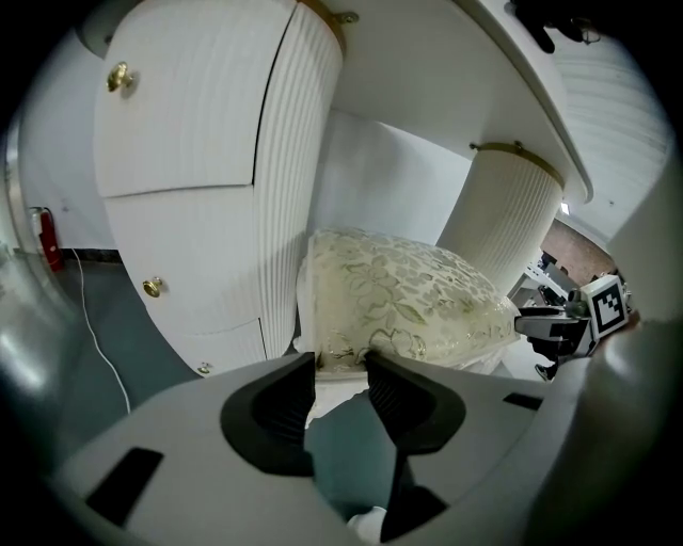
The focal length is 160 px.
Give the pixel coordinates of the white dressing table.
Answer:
[303,160]

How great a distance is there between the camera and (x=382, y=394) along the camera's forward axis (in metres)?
0.084

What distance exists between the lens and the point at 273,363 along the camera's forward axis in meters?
0.082

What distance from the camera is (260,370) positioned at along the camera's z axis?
7.2cm
